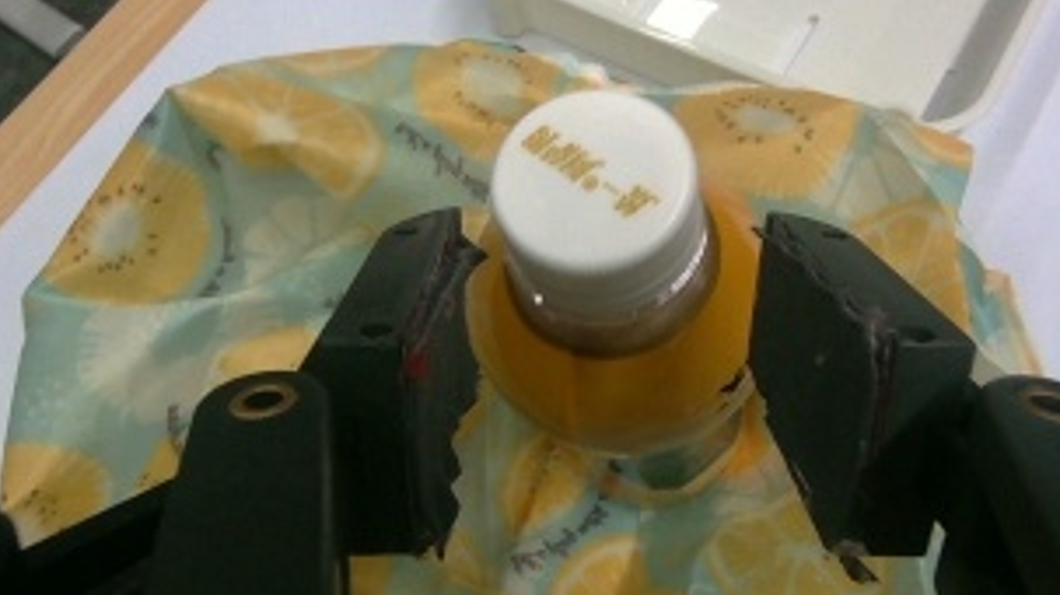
**Planning a pinch grasp on the white cap @ (596,201): how wide is it? Round it.**
1 in

**Guess how far the citrus-print cloth @ (299,152) is from the lens. Round it.**
8 in

**I'd like to know the distance between the citrus-print cloth @ (299,152) and the white cap @ (596,201). Round it.**
5 in

**Estimate the distance between the camera and the white cap @ (596,201). Round it.**
4 in

